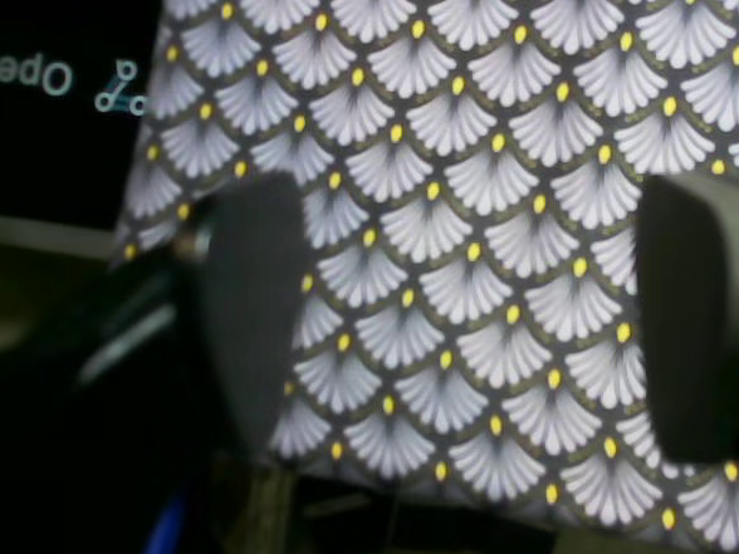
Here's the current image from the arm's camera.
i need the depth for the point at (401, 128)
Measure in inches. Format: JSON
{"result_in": 10.0}

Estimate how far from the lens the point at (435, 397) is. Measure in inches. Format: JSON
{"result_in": 9.7}

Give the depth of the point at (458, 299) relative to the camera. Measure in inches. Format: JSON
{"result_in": 9.7}

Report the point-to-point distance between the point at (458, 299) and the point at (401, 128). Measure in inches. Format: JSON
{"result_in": 2.6}

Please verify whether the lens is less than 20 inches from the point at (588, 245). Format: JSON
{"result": true}

